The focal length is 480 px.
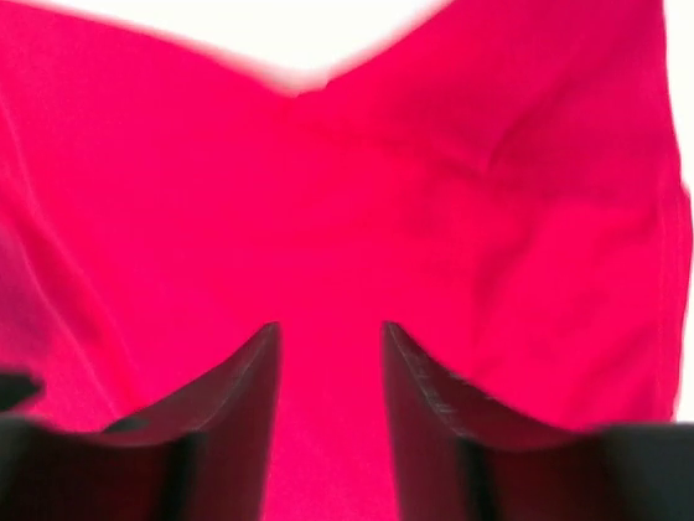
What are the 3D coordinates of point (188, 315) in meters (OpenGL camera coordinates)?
(-0.114, -0.040, -0.345)

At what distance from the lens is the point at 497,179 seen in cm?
26.3

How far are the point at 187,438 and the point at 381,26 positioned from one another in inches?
10.10

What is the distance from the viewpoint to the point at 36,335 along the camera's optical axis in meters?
0.39

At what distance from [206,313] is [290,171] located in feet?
0.39

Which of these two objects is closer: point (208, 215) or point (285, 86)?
point (285, 86)

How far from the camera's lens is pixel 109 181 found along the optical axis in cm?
34.0

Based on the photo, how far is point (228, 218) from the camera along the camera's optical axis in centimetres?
31.9

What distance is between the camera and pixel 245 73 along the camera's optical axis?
296 mm

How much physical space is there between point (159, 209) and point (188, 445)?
0.952 ft

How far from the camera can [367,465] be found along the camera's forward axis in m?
0.33

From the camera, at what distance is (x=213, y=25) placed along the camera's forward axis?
29.9 cm

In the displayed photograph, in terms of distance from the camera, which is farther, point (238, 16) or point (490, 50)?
point (238, 16)

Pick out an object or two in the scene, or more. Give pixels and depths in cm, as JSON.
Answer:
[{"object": "t-shirt", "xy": [493, 194], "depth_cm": 26.6}]

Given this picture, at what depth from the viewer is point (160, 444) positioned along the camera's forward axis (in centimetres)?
6.0

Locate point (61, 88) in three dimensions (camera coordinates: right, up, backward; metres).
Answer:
(-0.203, 0.122, -0.339)

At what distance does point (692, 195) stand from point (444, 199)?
12.1 cm

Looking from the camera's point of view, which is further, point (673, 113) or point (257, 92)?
point (257, 92)
